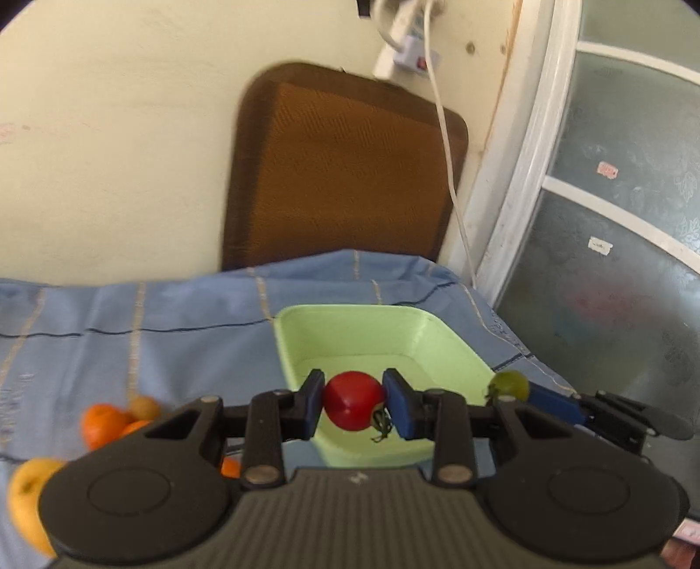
[INFO] depth at the tray at pixel (x=363, y=328): 334 millimetres.
[INFO] sensor-to-glossy red tomato at pixel (x=353, y=401) distance: 131 millimetres.
[INFO] distance from the tray at pixel (x=363, y=328) to the glossy red tomato at pixel (x=353, y=401): 203 millimetres.
[INFO] range to the blue cloth at pixel (x=153, y=333): 287 millimetres.
[INFO] distance from camera to point (x=595, y=391): 414 millimetres.
[INFO] point (x=100, y=200) camera distance: 283 millimetres.
[INFO] depth reading for point (x=386, y=120): 388 millimetres.
[INFO] point (x=81, y=307) distance to camera: 278 millimetres.
